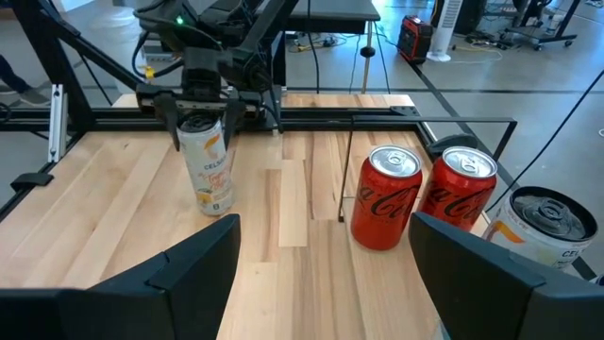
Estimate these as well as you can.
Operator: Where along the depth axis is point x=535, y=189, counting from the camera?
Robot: 9.5 inches
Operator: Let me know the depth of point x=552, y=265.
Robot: 8.6 inches
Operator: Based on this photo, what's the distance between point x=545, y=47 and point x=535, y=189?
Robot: 184.7 inches
